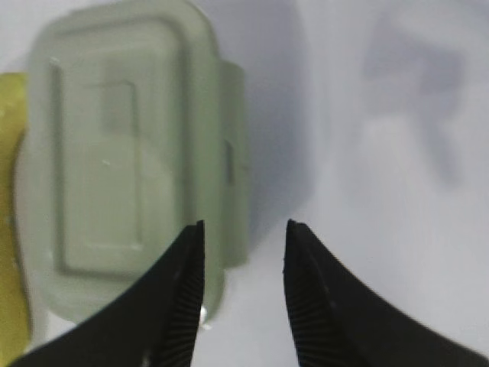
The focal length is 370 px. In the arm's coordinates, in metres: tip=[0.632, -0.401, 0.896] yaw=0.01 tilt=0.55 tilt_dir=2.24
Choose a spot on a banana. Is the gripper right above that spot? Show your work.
Banana: at (9, 191)
Where the gripper would land: (293, 218)
Gap right in the picture ~ -0.193 m
Gap up in the picture ~ 0.013 m
Picture right, in the arm's axes = (cos(yaw), sin(yaw)) = (cos(0.01), sin(0.01)) = (1.000, 0.010)
Picture up, in the arm's axes = (-sin(yaw), cos(yaw)) = (-0.010, 1.000)
Move = gap right * picture right + gap up * picture up = -0.193 * (1.000, 0.010) + 0.013 * (-0.010, 1.000) = (-0.193, 0.011) m
New position = tip + move = (0.632, -0.401) + (-0.193, 0.011) = (0.439, -0.390) m
Length of the move = sqrt((-0.193)**2 + 0.011**2) = 0.193 m
Lined up (within 0.02 m)? 0.193 >= 0.02, so no
